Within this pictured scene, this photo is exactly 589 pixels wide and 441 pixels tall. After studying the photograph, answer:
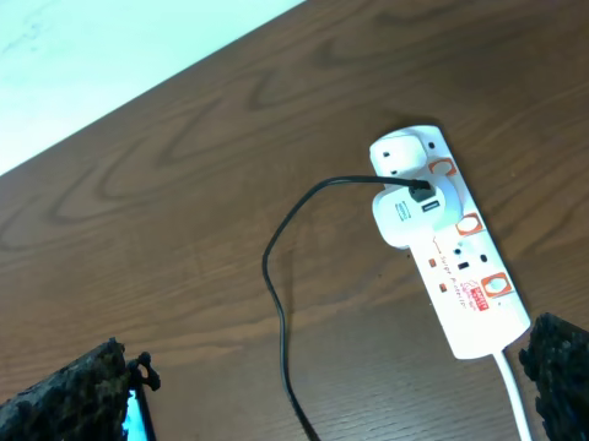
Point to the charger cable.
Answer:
(282, 328)

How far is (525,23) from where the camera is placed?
0.367m

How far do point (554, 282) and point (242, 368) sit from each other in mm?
305

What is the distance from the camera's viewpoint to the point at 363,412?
0.363 metres

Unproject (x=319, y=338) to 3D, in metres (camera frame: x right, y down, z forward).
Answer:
(0.025, 0.117, 0.392)

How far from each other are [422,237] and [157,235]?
0.319 meters

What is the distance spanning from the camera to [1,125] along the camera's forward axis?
52.2 cm

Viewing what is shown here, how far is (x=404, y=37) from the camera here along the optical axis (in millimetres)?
413

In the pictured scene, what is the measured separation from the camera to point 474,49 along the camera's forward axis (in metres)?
0.382

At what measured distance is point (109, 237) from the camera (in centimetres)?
52.0

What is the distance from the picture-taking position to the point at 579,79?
1.128ft

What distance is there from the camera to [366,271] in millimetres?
385

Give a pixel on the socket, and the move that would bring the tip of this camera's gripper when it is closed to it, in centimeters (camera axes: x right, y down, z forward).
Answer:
(455, 263), offset (13.3, 0.3, 23.6)

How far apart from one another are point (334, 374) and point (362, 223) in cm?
14.8

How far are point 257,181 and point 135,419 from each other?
0.296 m

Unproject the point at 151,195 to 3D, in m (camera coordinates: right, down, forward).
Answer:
(-0.178, -0.032, 0.505)

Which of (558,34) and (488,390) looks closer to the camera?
(488,390)

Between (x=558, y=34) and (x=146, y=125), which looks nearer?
(x=558, y=34)

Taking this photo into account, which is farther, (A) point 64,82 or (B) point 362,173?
(A) point 64,82
